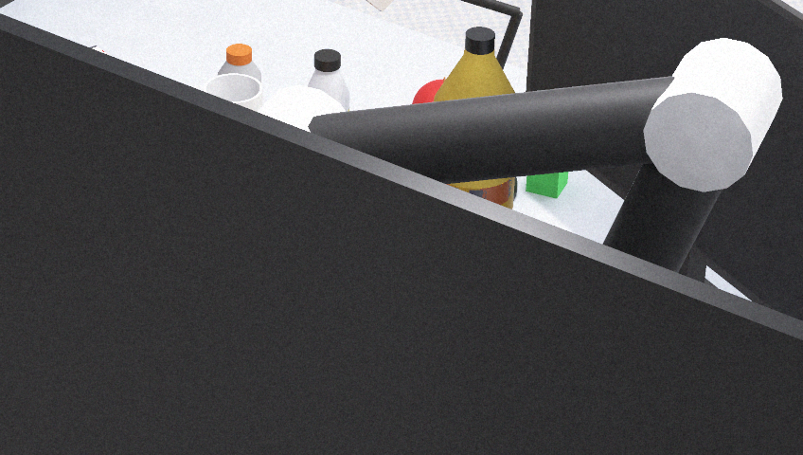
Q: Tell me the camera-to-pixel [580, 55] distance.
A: 2.37 m.
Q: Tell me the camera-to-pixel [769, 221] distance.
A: 2.17 m.
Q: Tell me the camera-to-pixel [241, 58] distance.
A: 2.63 m.
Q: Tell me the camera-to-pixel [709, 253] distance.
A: 2.27 m.
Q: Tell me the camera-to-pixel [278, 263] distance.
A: 1.75 m.
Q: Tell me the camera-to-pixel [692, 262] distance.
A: 2.33 m.
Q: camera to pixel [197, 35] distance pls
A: 2.89 m.
